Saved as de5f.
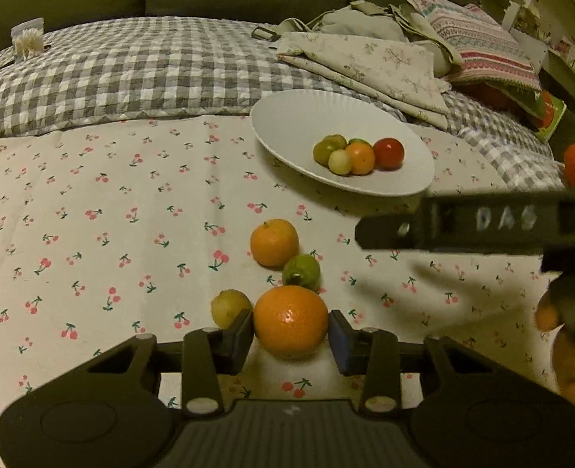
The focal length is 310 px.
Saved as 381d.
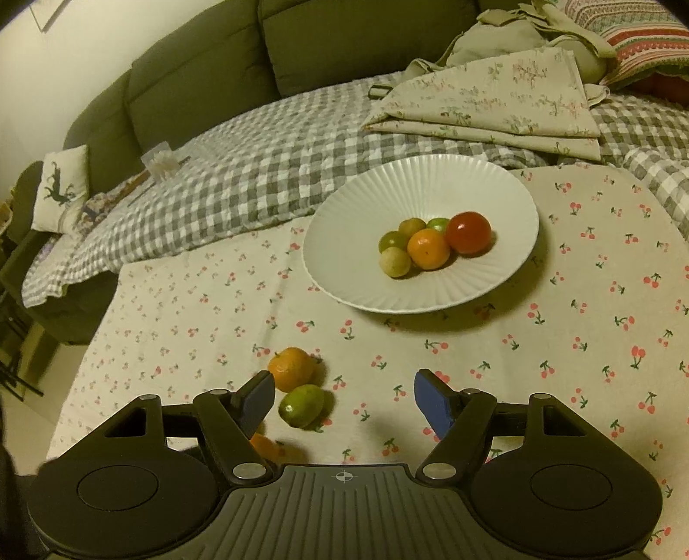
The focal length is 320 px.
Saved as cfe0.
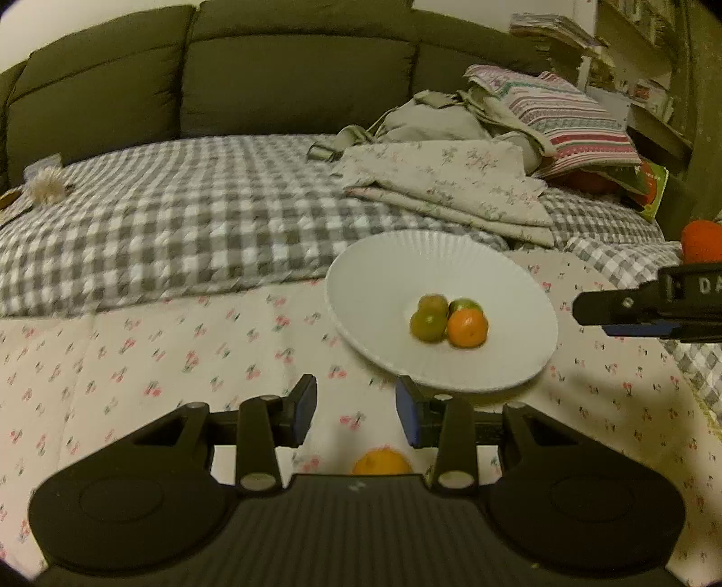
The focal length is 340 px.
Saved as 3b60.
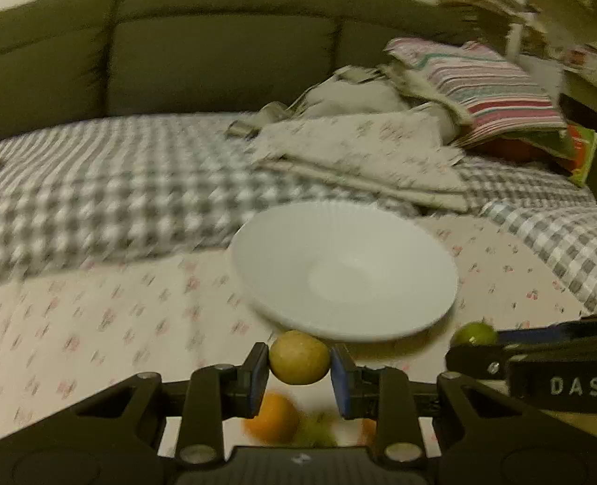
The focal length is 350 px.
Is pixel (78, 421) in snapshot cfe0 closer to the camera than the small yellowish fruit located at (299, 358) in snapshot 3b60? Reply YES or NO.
NO

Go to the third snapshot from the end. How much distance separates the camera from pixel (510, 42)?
Around 39.1 cm

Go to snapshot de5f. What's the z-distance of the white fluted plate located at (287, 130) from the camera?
Around 33.4 cm

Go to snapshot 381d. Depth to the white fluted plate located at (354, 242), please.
Around 31.5 cm

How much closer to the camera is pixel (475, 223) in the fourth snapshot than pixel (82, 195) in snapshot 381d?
52.5 cm

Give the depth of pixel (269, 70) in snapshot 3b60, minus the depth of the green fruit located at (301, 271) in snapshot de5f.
56.2 cm

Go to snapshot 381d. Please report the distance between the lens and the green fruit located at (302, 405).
Around 20.9 cm

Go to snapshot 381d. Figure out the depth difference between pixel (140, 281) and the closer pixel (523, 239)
Around 25.9 cm

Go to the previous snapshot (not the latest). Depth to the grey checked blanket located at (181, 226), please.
Around 31.0 cm

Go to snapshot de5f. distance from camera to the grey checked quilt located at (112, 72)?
Around 30.6 cm

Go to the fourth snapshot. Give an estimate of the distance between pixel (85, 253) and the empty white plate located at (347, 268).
Around 28.2 cm

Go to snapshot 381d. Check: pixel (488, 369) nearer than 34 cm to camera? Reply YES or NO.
YES

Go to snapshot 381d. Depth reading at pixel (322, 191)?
Around 38.2 cm

